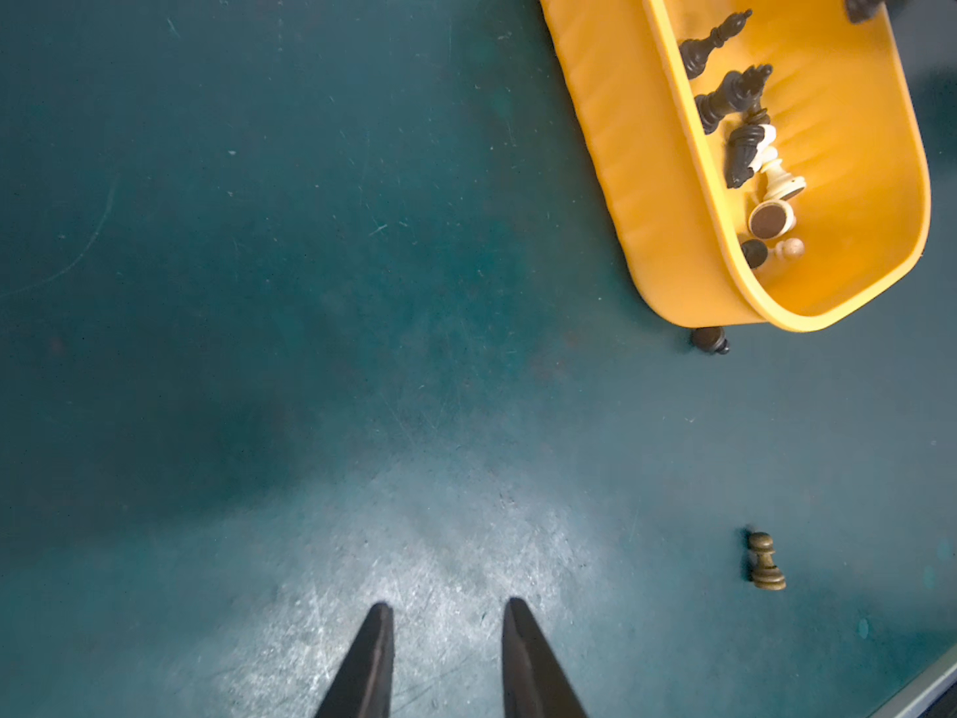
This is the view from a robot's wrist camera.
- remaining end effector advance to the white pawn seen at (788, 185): 21.9 cm.
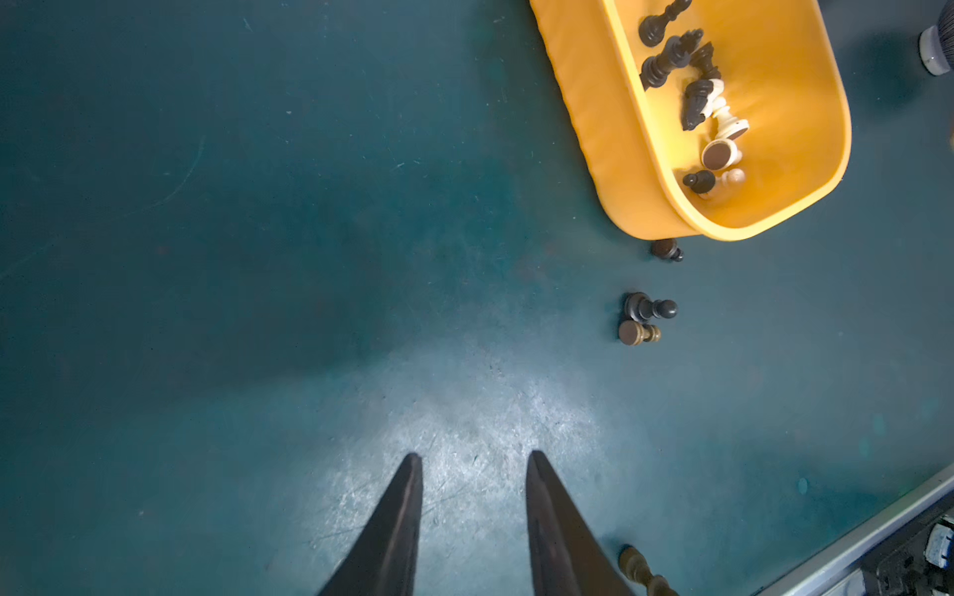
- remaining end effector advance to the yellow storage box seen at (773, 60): 21.0 cm.
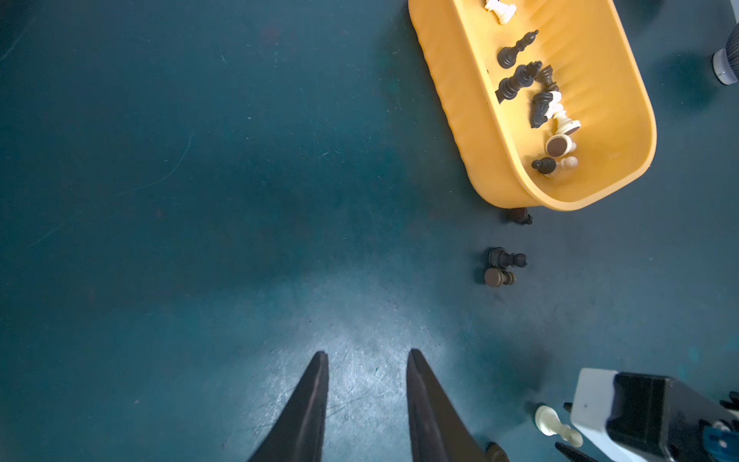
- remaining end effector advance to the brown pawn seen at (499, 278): 11.7 cm.
